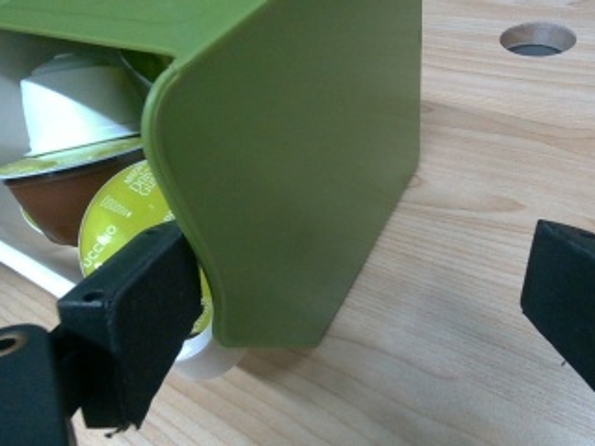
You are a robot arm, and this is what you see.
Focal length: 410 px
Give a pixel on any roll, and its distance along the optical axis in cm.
I'd need a view that shows the roll, and this one doesn't.

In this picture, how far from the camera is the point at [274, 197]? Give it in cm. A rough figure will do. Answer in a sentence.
The estimated depth of the point at [274, 197] from the camera is 11 centimeters.

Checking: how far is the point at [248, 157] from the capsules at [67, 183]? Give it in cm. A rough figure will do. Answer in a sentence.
The vector from the point at [248, 157] to the capsules at [67, 183] has a length of 7 centimeters.

